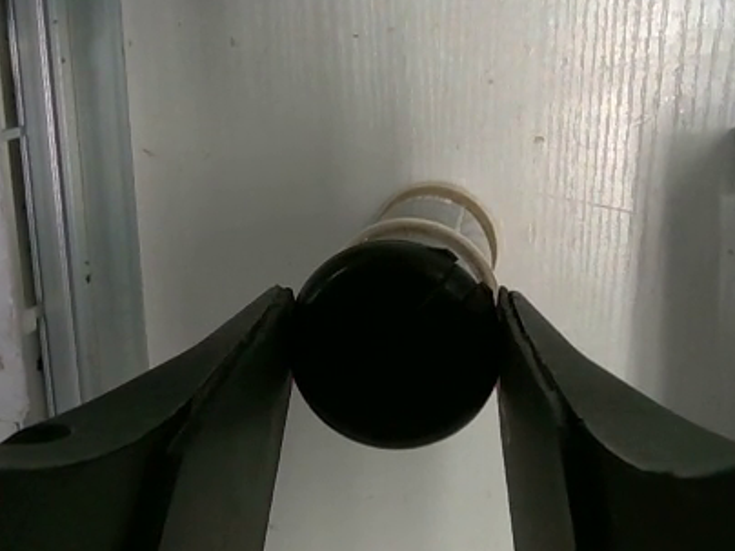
Of the surface at column 606, row 379 and the surface at column 188, row 128, the shallower in depth is the surface at column 606, row 379.
The estimated depth of the surface at column 426, row 70 from the camera is 22 cm.
From where the picture was taken, the surface at column 91, row 50 is about 24 cm away.
The distance from the camera to the surface at column 686, row 308 is 23 cm.
The surface at column 244, row 140 lies at roughly 23 cm from the camera.
The vector from the surface at column 91, row 50 to the surface at column 426, row 70 has a length of 11 cm.
A straight line from the surface at column 244, row 140 to the surface at column 188, row 128 would be 2 cm long.
Between the surface at column 686, row 308 and the surface at column 606, row 379, the distance is 15 cm.
